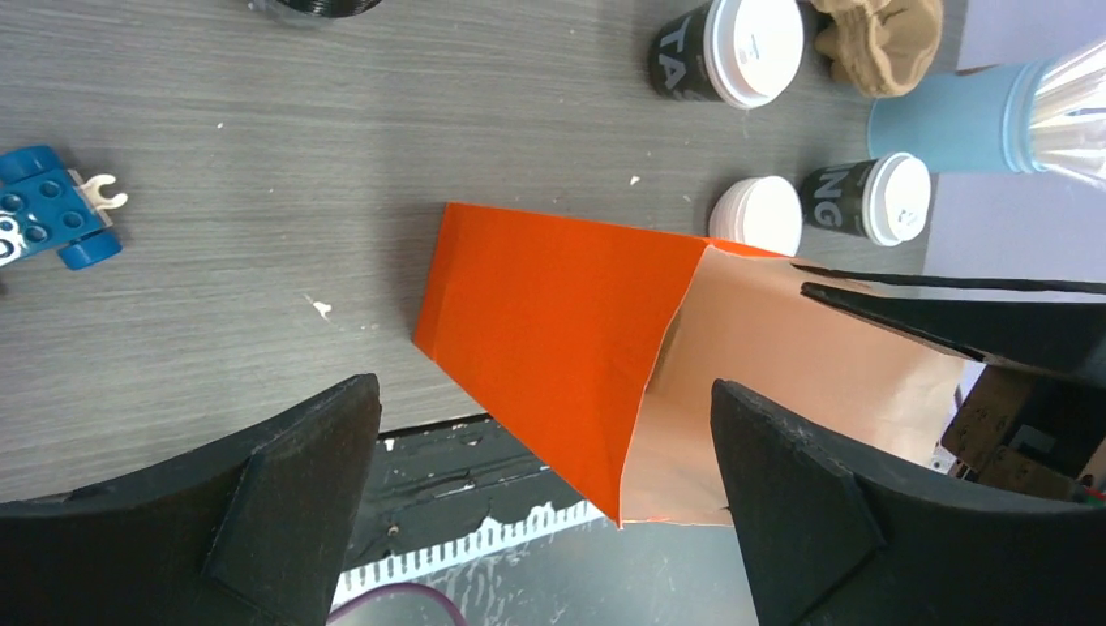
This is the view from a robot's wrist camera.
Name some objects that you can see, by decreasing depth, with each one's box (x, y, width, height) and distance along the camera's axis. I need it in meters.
1. blue plastic cup: [869, 60, 184, 112], 0.555 m
2. white round lid: [867, 153, 66, 90], 0.531 m
3. white round lid: [737, 176, 66, 80], 0.530 m
4. white round lid: [723, 0, 82, 99], 0.408 m
5. blue toy brick figure: [0, 146, 128, 124], 0.274 m

